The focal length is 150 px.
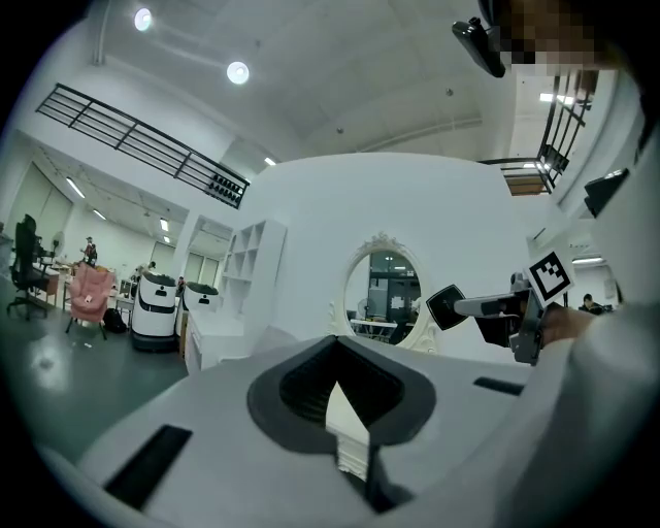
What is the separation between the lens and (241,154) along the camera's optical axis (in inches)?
147.29

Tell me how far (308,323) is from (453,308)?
1048 millimetres

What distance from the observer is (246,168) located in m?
3.944

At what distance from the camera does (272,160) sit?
4236mm

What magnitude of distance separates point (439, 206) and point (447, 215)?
7.3 cm

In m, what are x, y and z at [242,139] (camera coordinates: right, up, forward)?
(-2.606, 3.582, 3.485)

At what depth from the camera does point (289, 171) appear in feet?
7.204

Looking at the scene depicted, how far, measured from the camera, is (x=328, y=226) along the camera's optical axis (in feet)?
4.259

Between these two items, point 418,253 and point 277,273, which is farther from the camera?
point 277,273

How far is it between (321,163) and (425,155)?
3.986 feet

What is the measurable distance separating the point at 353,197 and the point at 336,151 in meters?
4.363

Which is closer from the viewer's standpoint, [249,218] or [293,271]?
[293,271]

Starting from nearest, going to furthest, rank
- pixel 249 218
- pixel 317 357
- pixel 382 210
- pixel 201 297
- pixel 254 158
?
pixel 317 357 < pixel 382 210 < pixel 201 297 < pixel 249 218 < pixel 254 158

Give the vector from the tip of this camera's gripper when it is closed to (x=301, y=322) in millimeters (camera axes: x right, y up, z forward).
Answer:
(-247, -424, 1057)

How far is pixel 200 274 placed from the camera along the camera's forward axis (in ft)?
12.764

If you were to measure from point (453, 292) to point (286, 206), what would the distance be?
6.433 feet

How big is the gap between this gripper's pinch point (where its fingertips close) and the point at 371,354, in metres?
0.034

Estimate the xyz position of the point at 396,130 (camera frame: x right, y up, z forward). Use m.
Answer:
(1.916, 3.915, 3.610)

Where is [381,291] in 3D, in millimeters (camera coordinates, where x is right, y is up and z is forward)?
(294, -177, 900)

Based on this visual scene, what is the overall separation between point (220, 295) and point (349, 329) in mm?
1862

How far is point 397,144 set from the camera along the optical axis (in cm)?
389.8

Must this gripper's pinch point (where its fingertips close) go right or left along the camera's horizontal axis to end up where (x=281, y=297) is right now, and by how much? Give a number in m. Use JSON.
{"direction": "left", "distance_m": 0.483}

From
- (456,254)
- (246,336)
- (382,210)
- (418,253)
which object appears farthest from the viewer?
(246,336)

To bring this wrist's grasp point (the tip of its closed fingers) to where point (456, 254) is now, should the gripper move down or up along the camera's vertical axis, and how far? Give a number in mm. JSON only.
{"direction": "up", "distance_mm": 94}

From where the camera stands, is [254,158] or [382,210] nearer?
[382,210]

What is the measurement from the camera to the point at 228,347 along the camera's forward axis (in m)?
1.056

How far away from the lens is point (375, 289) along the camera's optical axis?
920 millimetres
